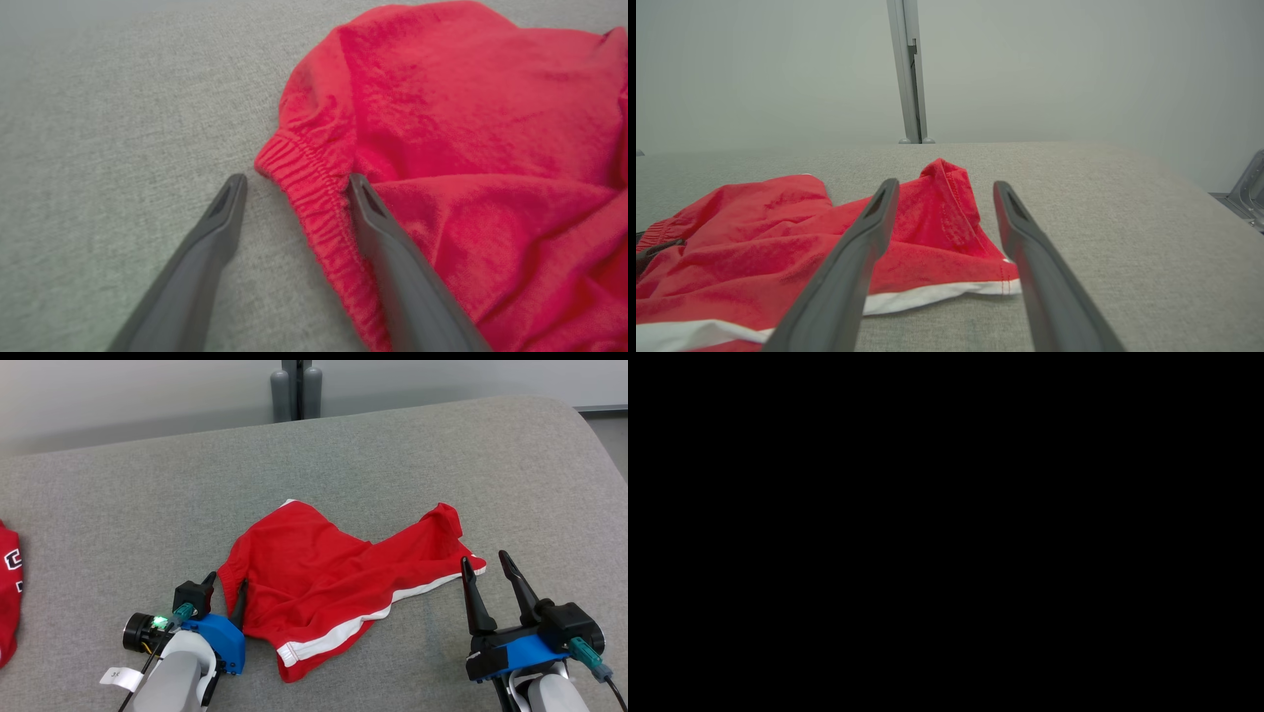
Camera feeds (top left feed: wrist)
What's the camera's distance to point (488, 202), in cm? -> 9.5 cm.
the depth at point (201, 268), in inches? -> 2.5 in.
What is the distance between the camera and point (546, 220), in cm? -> 9.5 cm.
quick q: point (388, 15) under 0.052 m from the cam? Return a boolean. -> False
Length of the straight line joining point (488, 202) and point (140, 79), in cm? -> 16.2 cm.
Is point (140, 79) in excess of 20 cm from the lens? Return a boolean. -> False
